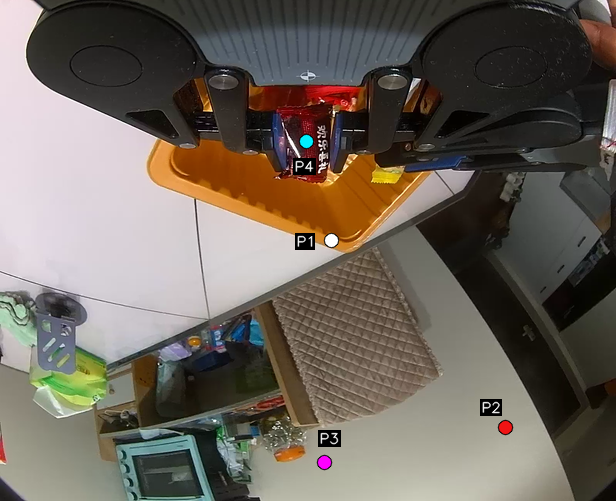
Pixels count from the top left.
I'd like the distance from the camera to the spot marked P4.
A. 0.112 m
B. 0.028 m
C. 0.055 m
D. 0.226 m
A.
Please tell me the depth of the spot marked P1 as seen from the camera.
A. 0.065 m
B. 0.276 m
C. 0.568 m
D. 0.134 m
B.
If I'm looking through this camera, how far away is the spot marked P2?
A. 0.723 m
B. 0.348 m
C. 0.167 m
A.
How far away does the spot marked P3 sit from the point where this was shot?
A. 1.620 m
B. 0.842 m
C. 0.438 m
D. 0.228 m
B.
